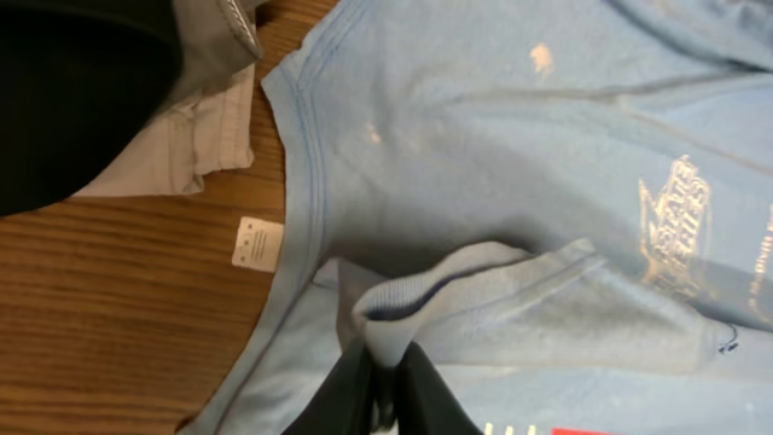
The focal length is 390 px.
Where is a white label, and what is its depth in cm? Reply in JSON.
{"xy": [259, 236], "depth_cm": 20.9}
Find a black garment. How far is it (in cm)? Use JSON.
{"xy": [89, 50], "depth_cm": 13.7}
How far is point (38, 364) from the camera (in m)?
0.192
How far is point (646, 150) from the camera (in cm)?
25.4
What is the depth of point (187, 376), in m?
0.205
